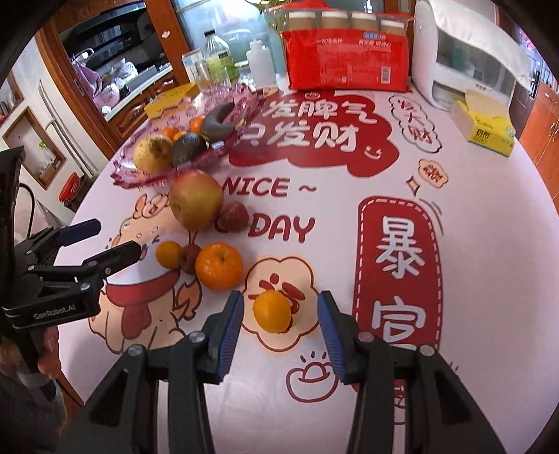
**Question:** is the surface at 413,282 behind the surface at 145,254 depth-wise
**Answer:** no

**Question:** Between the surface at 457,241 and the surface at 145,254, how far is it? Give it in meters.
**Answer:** 0.395

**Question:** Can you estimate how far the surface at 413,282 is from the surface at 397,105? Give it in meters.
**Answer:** 0.378

